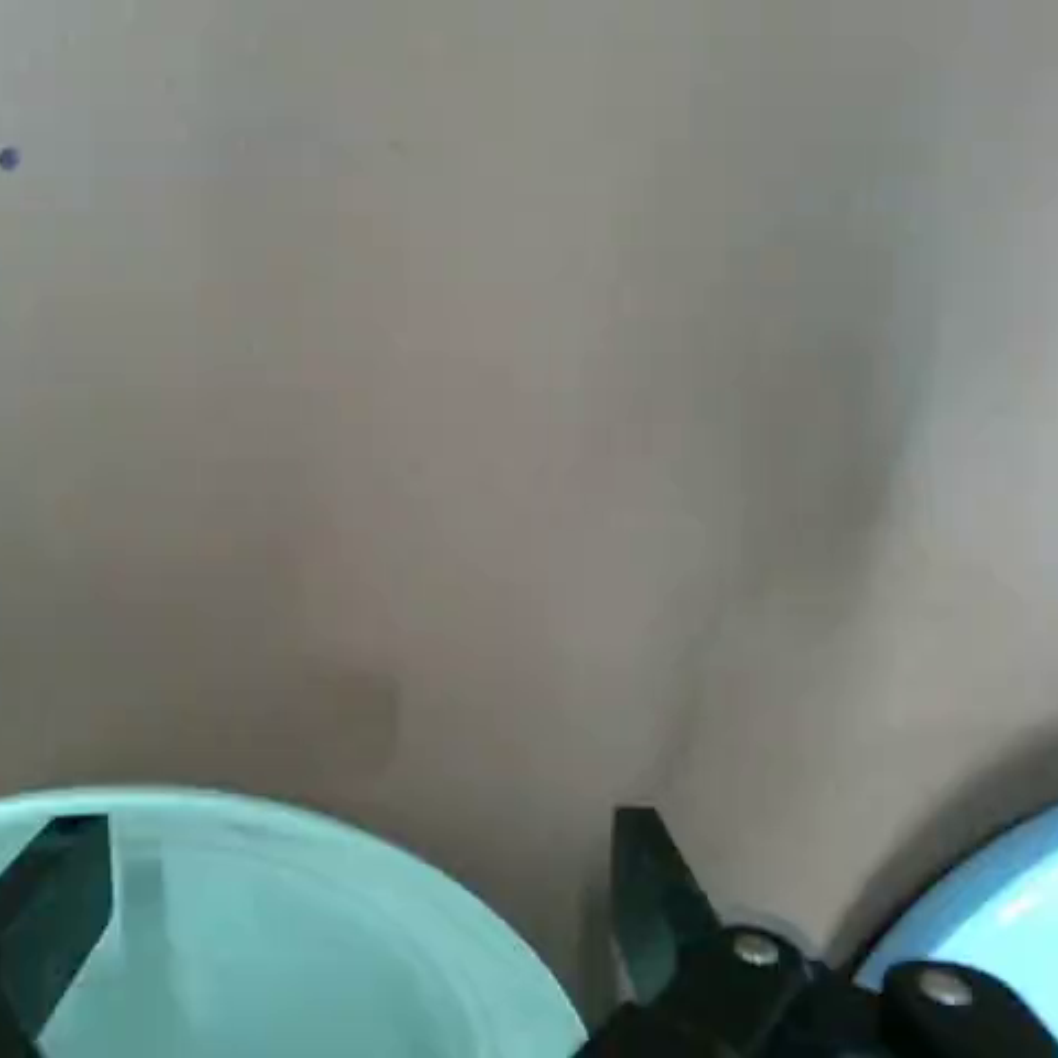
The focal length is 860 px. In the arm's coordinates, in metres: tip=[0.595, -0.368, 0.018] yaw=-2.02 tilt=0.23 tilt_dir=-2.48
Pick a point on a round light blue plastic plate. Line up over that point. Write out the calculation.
Round light blue plastic plate: at (278, 935)
Where the gripper would land: (366, 818)
Error right in the image ≈ -0.017 m
Error up in the image ≈ -0.025 m
Image right, in the arm's axes = (cos(yaw), sin(yaw)) = (cos(-2.02), sin(-2.02)) = (-0.434, -0.901)
Image up, in the arm's axes = (-sin(yaw), cos(yaw)) = (0.901, -0.434)
Move = error right * image right + error up * image up = -0.017 * (-0.434, -0.901) + (-0.025) * (0.901, -0.434) = (-0.015, 0.026) m
New position = tip + move = (0.595, -0.368) + (-0.015, 0.026) = (0.580, -0.342) m
Distance to move = sqrt((-0.015)^2 + 0.026^2) = 0.030 m
Already lined up (within 0.02 m)? 0.030 >= 0.02, so no
